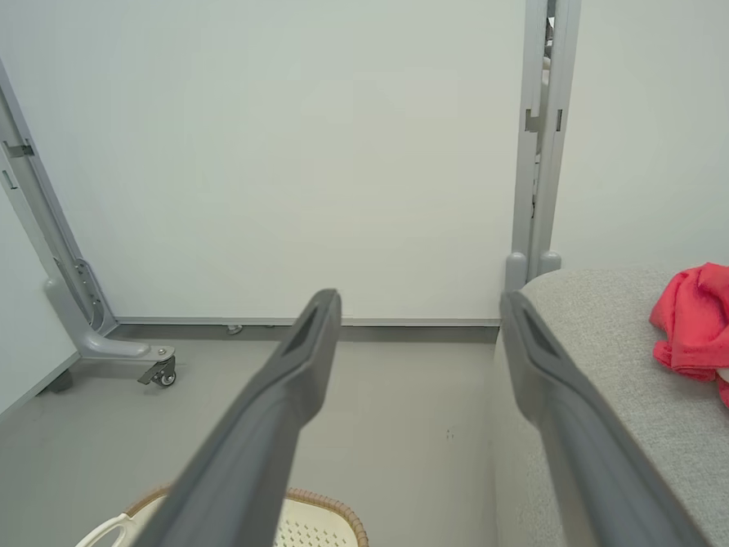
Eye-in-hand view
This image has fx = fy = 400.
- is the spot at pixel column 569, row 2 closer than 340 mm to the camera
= no
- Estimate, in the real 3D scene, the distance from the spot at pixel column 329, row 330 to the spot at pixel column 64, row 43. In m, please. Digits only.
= 0.936
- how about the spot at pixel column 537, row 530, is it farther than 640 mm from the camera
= no
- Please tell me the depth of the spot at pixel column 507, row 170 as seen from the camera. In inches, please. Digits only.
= 27.7
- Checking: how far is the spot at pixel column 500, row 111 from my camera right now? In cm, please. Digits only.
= 66.2
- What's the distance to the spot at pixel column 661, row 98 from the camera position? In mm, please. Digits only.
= 600
